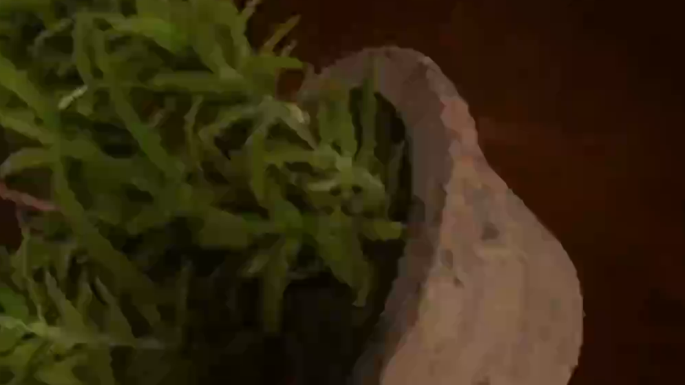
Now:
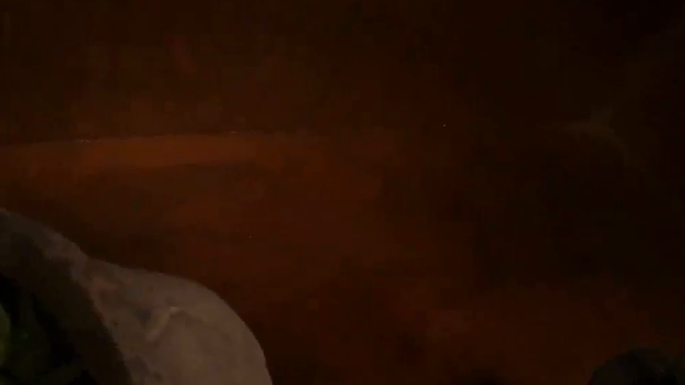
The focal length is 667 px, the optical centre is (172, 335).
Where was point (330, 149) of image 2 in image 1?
[575, 139]
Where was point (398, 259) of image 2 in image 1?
[652, 236]
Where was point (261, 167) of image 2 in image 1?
[515, 145]
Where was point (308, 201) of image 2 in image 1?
[562, 178]
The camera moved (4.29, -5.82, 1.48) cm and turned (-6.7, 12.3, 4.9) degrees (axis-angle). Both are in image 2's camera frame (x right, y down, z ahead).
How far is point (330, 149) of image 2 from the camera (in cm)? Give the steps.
In image 1: (575, 139)
Lens distortion: too large to triangulate
Depth by eye ~ 31.5 cm
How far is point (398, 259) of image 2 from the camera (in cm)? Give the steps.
In image 1: (652, 236)
Lens distortion: too large to triangulate
Depth by eye ~ 28.2 cm
